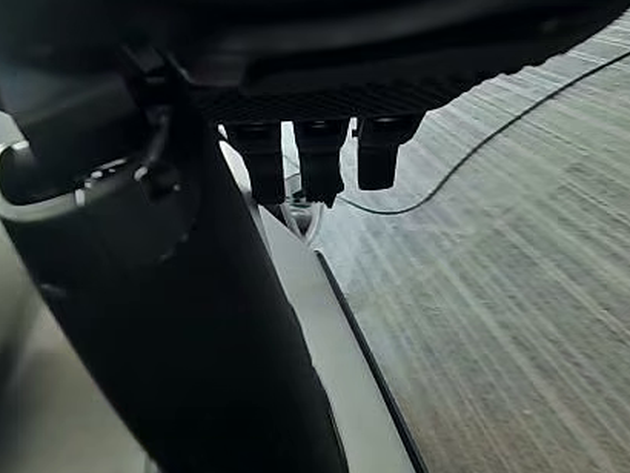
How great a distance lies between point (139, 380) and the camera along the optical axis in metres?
0.07

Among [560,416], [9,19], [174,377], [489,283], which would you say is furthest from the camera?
[489,283]

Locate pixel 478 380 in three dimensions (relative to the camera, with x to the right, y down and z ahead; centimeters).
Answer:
(21.4, 19.1, 64.1)

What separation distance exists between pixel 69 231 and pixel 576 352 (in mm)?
645

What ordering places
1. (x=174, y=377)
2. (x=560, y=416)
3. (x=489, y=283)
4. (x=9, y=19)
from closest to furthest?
(x=9, y=19) → (x=174, y=377) → (x=560, y=416) → (x=489, y=283)

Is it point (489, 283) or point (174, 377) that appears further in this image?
point (489, 283)

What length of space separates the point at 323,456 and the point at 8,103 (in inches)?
3.43

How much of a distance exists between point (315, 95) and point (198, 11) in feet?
0.07

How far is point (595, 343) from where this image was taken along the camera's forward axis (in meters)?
0.58

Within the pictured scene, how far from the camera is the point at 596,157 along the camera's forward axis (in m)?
0.78

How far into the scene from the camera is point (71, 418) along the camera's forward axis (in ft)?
0.36

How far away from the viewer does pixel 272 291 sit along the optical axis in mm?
81

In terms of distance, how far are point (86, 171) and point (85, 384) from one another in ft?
0.30

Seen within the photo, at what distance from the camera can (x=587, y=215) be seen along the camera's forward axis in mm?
720

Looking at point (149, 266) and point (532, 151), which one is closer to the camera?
point (149, 266)

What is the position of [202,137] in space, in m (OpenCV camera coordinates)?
(-0.016, -0.014, 0.065)

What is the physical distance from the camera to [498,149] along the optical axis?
0.93 metres

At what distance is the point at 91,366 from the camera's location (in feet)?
0.23

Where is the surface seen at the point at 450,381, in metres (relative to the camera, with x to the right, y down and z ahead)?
(0.185, 0.202, 0.664)

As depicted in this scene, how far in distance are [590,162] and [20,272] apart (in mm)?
837

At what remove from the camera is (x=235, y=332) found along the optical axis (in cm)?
7.5

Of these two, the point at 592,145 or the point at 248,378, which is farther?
the point at 592,145

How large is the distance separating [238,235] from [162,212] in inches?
0.56
